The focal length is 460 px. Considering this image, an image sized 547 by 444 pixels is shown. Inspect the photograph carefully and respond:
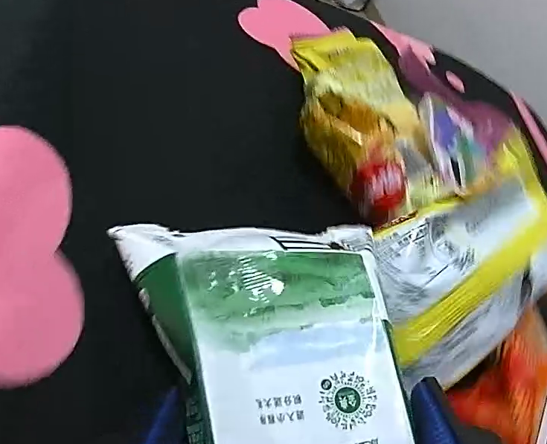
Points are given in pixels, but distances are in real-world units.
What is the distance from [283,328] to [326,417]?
0.024 m

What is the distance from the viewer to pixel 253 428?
93mm

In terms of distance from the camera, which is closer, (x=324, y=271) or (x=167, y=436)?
(x=167, y=436)

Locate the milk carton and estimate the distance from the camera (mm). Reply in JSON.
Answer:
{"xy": [299, 439], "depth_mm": 93}

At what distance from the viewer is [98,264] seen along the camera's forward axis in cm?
13.3

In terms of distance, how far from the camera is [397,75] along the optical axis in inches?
12.21

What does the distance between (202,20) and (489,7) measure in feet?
3.748

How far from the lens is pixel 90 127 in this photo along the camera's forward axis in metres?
0.160

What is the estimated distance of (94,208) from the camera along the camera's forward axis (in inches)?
5.62

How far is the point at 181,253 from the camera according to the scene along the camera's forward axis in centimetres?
11.5

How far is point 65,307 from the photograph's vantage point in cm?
12.0

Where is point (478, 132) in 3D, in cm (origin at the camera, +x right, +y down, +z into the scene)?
(11.3, -5.3, 23.4)

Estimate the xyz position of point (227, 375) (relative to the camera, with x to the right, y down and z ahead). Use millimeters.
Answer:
(-11, 35, 99)

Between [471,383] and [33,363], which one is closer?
[33,363]

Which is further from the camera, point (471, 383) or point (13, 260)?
point (471, 383)

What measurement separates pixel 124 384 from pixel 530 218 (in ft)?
0.517

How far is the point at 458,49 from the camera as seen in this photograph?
117.0 centimetres

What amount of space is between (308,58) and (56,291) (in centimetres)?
17.1
